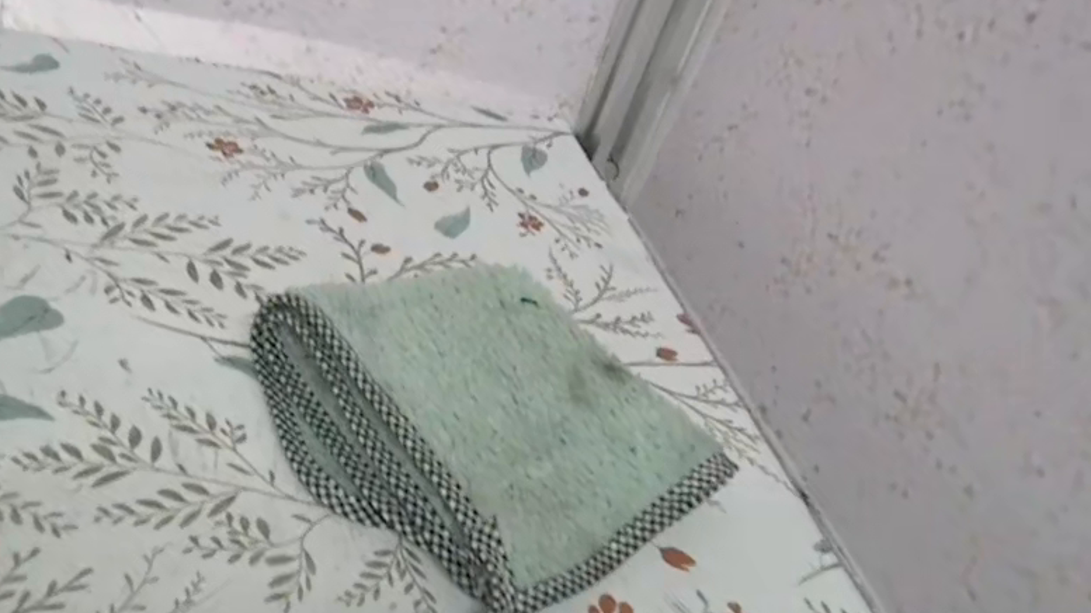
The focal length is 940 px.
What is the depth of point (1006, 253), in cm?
35.6
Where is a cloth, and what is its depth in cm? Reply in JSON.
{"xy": [499, 438], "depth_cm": 30.6}
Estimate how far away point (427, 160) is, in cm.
45.8
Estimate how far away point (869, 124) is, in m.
0.419
